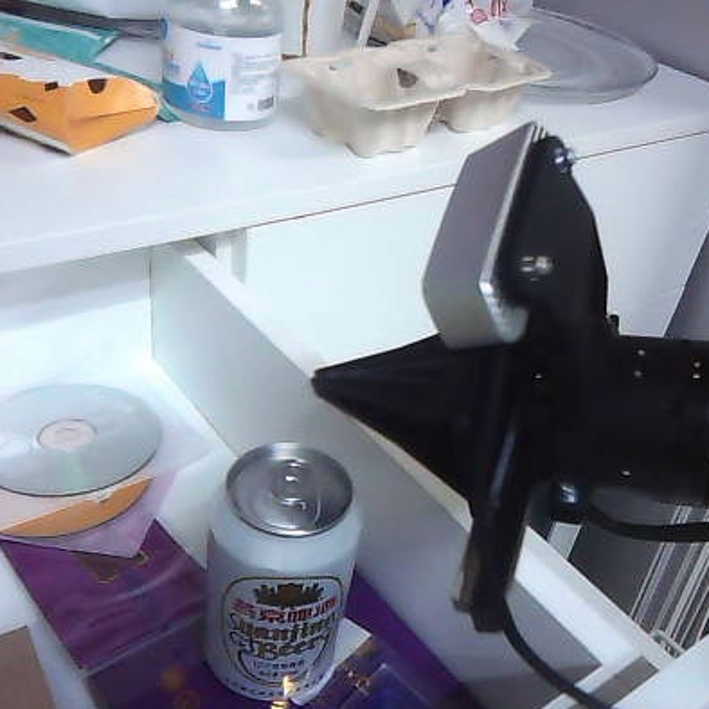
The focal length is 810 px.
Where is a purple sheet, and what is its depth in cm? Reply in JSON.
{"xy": [105, 603], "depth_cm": 43.5}
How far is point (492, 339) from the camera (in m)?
0.230
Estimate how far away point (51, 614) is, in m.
0.428
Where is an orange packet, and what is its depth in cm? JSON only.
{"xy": [24, 90], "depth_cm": 50.6}
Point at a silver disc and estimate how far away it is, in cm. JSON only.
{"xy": [65, 438], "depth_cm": 54.0}
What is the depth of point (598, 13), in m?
0.931
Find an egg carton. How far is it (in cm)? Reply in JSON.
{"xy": [412, 83], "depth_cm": 61.5}
